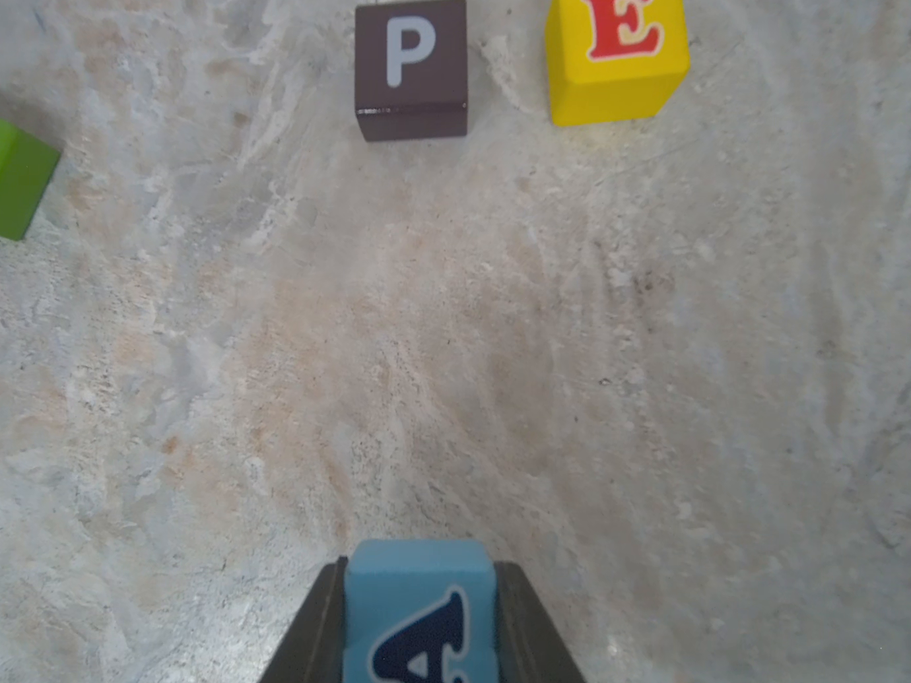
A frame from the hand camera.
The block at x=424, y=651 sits 1.4 centimetres from the gripper's fingertips.
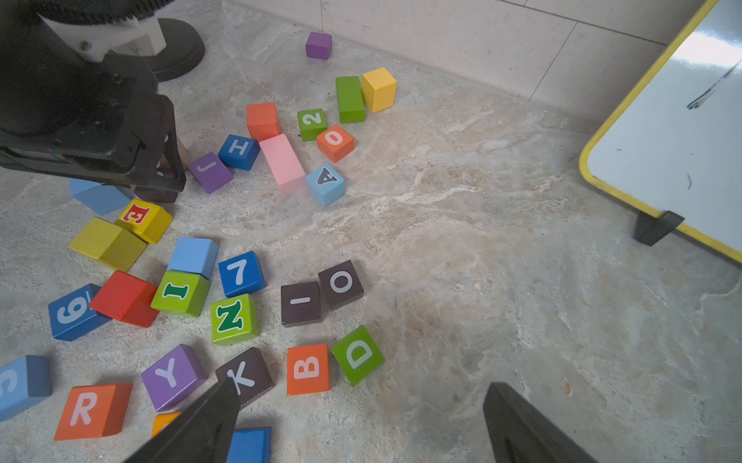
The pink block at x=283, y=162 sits 23.3 centimetres from the gripper's fingertips.
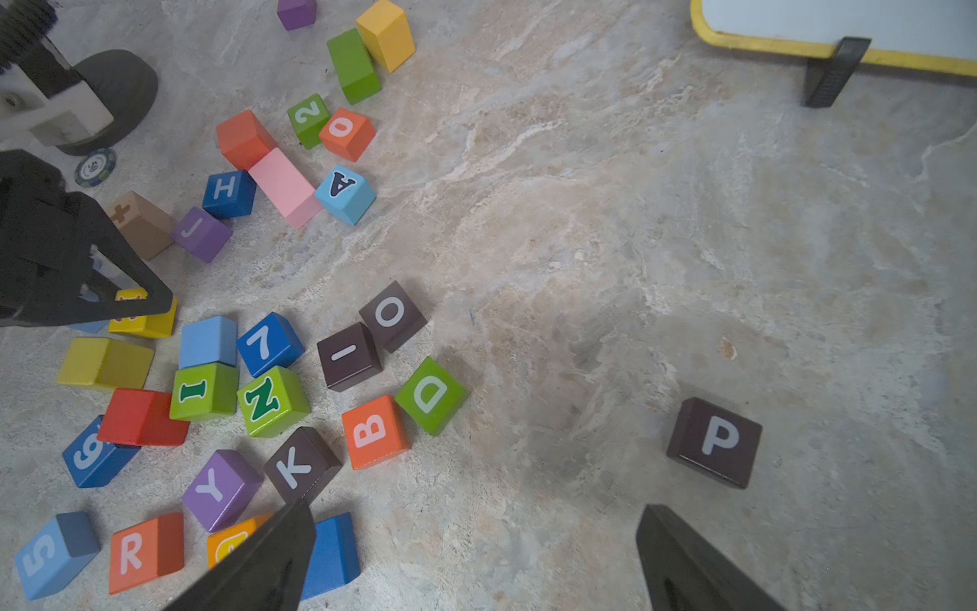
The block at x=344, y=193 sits 22.0 centimetres from the gripper's fingertips.
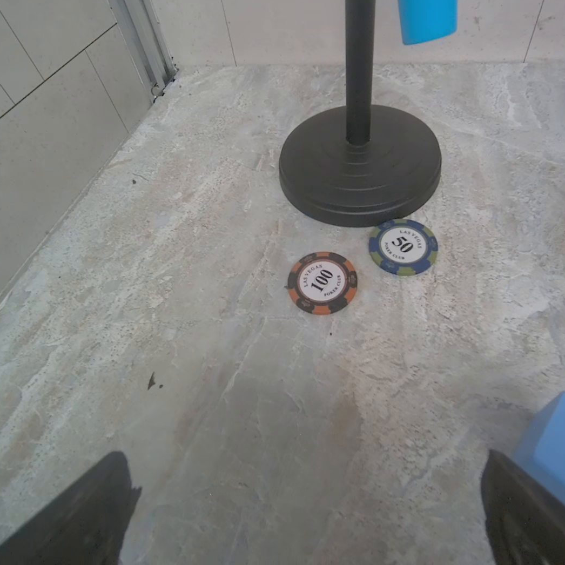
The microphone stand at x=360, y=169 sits 18.0 centimetres from the gripper's fingertips.
